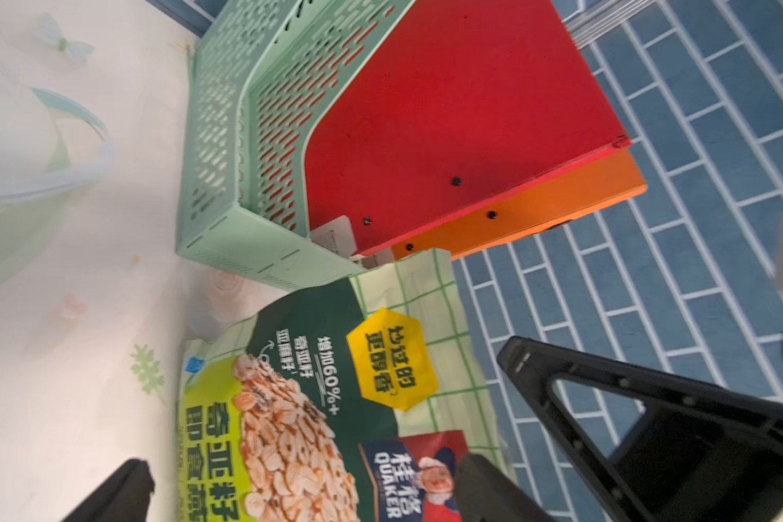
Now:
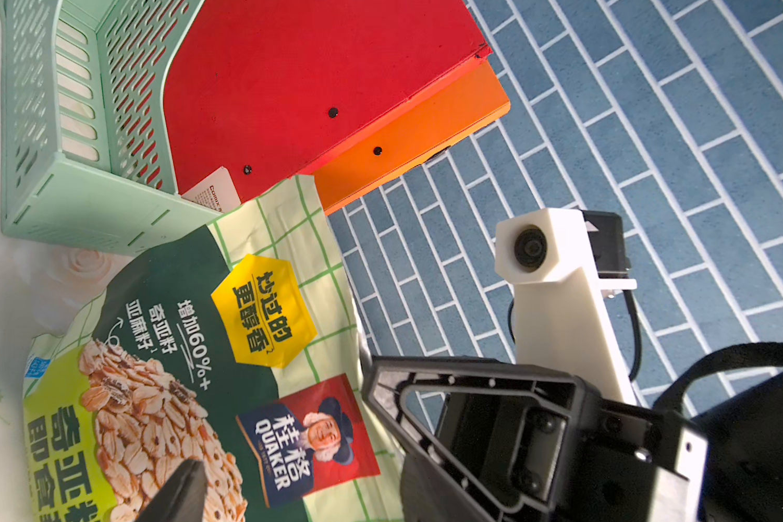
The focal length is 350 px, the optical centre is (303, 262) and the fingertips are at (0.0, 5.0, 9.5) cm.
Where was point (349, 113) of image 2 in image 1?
[472, 184]
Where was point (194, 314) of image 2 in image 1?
[331, 349]
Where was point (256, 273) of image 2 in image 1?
[387, 325]
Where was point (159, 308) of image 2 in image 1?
[303, 339]
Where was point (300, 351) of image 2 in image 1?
[423, 400]
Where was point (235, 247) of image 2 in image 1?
[371, 300]
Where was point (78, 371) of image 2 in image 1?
[232, 376]
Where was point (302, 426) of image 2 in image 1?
[418, 467]
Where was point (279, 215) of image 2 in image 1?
[414, 280]
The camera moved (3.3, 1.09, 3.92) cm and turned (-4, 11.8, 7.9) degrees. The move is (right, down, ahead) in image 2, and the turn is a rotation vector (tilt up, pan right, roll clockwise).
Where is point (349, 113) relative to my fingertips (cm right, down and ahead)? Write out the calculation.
In image 1: (472, 184)
Lens distortion: small, but non-square pixels can throw off triangulation
Depth ≈ 27.5 cm
Right of the camera ≈ 3.6 cm
Down from the camera ≈ -11.0 cm
From the fingertips = (right, down, depth) − fingertips = (3.6, -11.0, 27.5) − (0.0, 5.0, 9.5) = (3.6, -16.0, 18.0) cm
Would the fingertips close on that exact spot? no
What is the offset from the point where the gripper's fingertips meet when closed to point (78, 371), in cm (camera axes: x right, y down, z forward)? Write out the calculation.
In image 1: (232, 376)
Lens distortion: small
Without the rotation = (232, 376) rotated by (4, -11.8, -7.9) degrees = (171, 370)
Parallax in x = 171 − 78 = 93 px
Pixels from centre = 171 − 303 = -132 px
Depth = (focal length × move right − pixels from centre × move ahead) ÷ parallax = (350 × 3.3 − (-132) × 3.92) ÷ 93 = (1155 − (-517.44)) ÷ 93 = 1672.44 ÷ 93 = 18.0 cm
Right of the camera ≈ -11.5 cm
Down from the camera ≈ 5.2 cm
From the fingertips = (right, down, depth) − fingertips = (-11.5, 5.2, 18.0) − (0.0, 5.0, 9.5) = (-11.5, 0.2, 8.5) cm
Would the fingertips close on that exact spot? no
